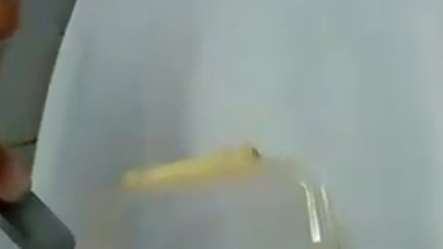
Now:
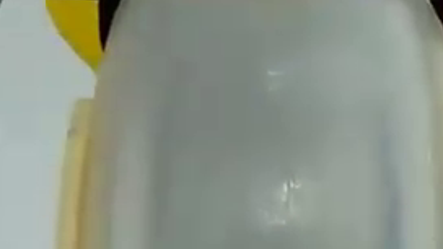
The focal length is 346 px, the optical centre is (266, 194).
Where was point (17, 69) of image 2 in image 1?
[88, 73]
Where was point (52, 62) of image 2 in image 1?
[114, 66]
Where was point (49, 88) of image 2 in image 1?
[113, 83]
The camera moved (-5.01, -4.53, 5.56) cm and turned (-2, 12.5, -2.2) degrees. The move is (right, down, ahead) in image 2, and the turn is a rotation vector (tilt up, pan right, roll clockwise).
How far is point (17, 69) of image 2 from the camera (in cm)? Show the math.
Same point in image 1: (88, 73)
Lens distortion: too large to triangulate
Estimated depth ≈ 17.4 cm
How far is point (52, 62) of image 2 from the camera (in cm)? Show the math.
Same point in image 1: (114, 66)
Lens distortion: too large to triangulate
Estimated depth ≈ 17.2 cm
